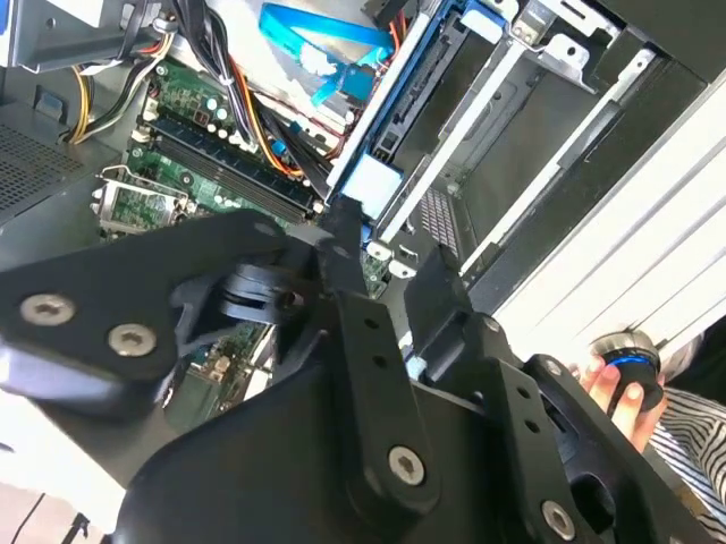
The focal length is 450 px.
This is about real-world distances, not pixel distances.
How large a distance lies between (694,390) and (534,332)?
0.37 metres

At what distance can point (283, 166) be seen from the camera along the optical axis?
0.32 meters

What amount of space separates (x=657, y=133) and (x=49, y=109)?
16.55 inches

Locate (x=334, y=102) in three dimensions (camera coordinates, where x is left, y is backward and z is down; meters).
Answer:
(0.020, -0.334, -0.124)

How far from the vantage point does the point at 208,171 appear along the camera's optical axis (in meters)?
0.36

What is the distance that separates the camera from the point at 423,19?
0.18 m

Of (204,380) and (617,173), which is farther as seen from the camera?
(204,380)

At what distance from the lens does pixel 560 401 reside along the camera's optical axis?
0.363 feet

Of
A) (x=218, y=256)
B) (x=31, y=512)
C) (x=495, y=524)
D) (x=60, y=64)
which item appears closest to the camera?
(x=495, y=524)

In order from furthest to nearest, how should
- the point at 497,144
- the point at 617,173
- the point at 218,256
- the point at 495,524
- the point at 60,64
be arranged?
the point at 497,144, the point at 60,64, the point at 617,173, the point at 218,256, the point at 495,524

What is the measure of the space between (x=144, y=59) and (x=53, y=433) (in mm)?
335

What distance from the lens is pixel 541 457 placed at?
0.08 metres

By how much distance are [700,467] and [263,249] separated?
82.4 cm

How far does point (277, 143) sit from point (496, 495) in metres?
0.28

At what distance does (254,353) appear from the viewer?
0.40 meters

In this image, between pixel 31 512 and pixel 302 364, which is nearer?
pixel 302 364

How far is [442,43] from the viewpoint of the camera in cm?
18.6

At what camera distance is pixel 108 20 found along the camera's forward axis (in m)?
0.25

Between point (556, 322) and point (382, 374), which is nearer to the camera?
point (382, 374)

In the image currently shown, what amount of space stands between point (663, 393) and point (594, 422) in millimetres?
399

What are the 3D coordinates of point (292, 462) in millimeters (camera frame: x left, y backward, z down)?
(10, -66, 29)

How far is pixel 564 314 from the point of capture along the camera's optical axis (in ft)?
1.43

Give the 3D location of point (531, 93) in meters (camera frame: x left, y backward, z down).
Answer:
(-0.121, -0.317, -0.124)
